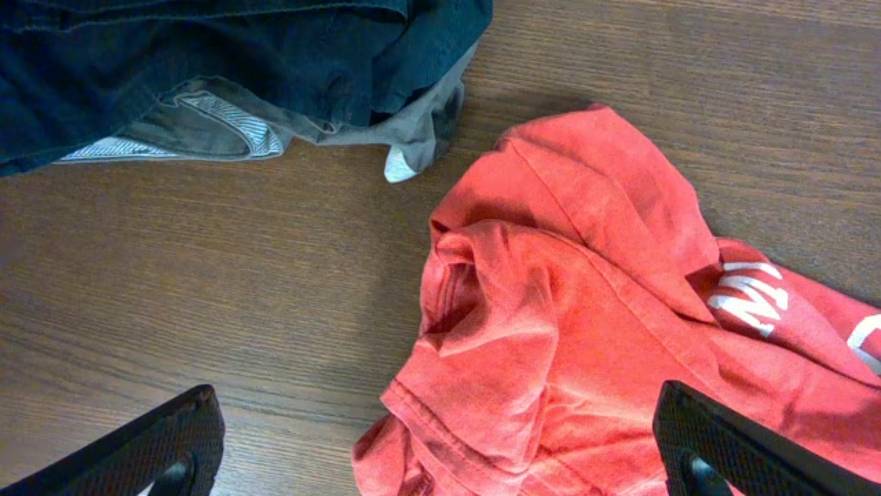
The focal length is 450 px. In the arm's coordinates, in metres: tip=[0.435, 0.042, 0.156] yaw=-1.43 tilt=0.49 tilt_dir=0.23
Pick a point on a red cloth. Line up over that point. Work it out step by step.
Red cloth: pixel (592, 301)
Where the gripper would land: (450, 332)
Gap right in the image ≈ 0.069 m
Gap up in the image ≈ 0.012 m
Image right, in the arm's axes = (cos(yaw), sin(yaw)) = (cos(-1.43), sin(-1.43)) = (0.140, -0.990)
Image up, in the arm's axes = (-sin(yaw), cos(yaw)) = (0.990, 0.140)
Move = gap right * image right + gap up * image up = 0.069 * (0.140, -0.990) + 0.012 * (0.990, 0.140) = (0.022, -0.067) m
New position = tip + move = (0.435, 0.042) + (0.022, -0.067) = (0.457, -0.025) m
Distance to move = sqrt(0.022^2 + (-0.067)^2) = 0.071 m
Lined up before the move (within 0.02 m)? 0.071 >= 0.02, so no
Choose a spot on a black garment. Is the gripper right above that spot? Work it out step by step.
Black garment: pixel (335, 59)
Where the gripper would land: (450, 332)
Gap right in the image ≈ -0.047 m
Gap up in the image ≈ 0.112 m
Image right, in the arm's axes = (cos(yaw), sin(yaw)) = (cos(-1.43), sin(-1.43)) = (0.140, -0.990)
Image up, in the arm's axes = (-sin(yaw), cos(yaw)) = (0.990, 0.140)
Move = gap right * image right + gap up * image up = -0.047 * (0.140, -0.990) + 0.112 * (0.990, 0.140) = (0.104, 0.062) m
New position = tip + move = (0.435, 0.042) + (0.104, 0.062) = (0.539, 0.104) m
Distance to move = sqrt(0.104^2 + 0.062^2) = 0.121 m
Lined up (within 0.02 m)? 0.121 >= 0.02, so no
